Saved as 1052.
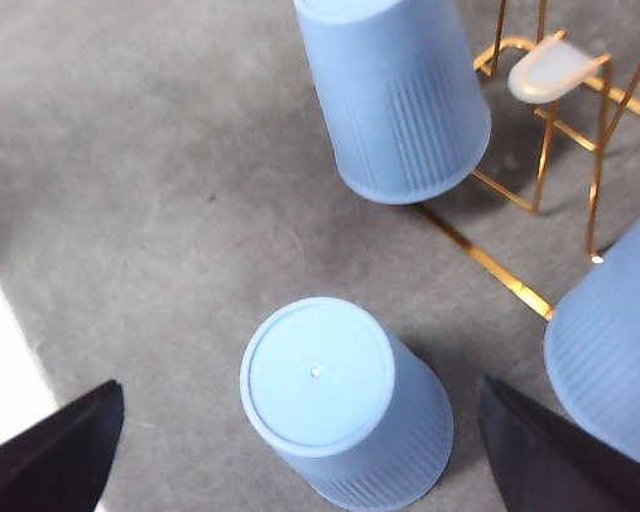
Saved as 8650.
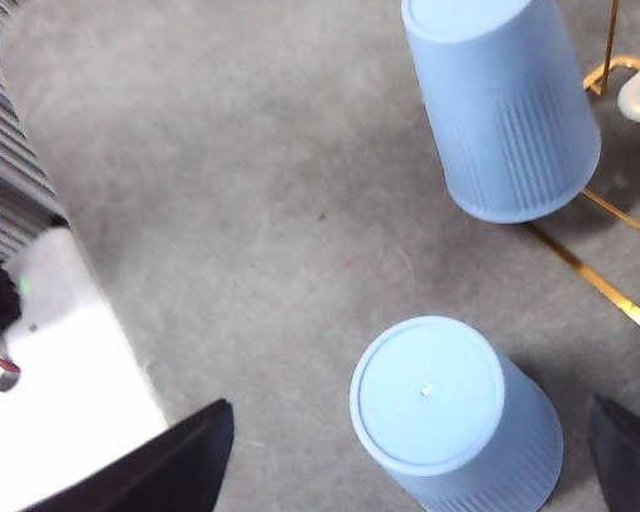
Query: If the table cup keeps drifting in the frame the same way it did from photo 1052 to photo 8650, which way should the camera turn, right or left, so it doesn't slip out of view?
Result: right
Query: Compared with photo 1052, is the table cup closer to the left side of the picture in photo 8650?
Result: no
